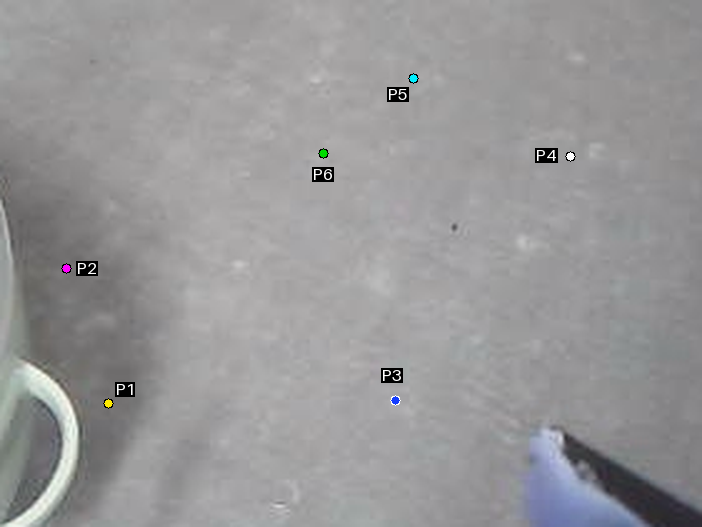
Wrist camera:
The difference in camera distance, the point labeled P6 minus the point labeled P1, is 0.10 m.
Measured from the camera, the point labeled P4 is 0.66 m away.
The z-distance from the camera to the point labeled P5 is 0.67 m.
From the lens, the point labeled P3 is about 0.56 m away.
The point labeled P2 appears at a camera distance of 0.55 m.
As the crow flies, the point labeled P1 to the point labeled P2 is 0.08 m.
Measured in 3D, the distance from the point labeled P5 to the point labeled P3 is 0.21 m.
